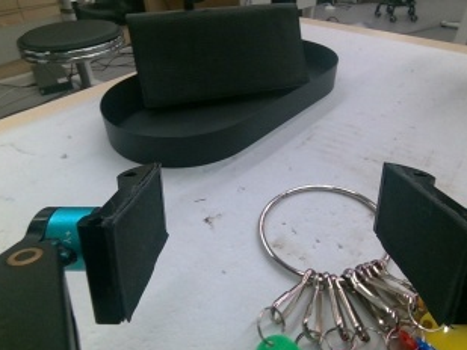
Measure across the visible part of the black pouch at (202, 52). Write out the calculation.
Physical span ≈ 18.3 cm
Edges: (137, 61), (302, 39)
Apparent span = √((302 - 137)² + (61 - 39)²) = 166 px
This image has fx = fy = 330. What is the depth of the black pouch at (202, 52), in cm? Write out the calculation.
Distance from the camera = focal length · physical span / apparent span = 330 · 18.3 / 166 = 36.4 cm
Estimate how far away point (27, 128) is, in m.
0.329
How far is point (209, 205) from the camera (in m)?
0.235
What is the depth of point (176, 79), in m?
0.341
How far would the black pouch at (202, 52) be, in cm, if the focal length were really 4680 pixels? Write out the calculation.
Distance from the camera = focal length · physical span / apparent span = 4680 · 18.3 / 166 = 515.9 cm
